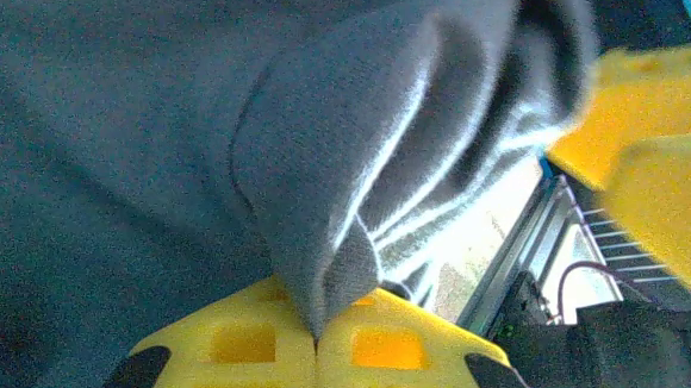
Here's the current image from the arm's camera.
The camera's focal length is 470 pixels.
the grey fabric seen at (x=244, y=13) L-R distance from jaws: 1.7cm to the left
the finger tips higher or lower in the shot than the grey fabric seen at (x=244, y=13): lower
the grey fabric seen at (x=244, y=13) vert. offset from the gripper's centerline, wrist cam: 4.8cm up
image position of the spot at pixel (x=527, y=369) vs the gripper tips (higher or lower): lower
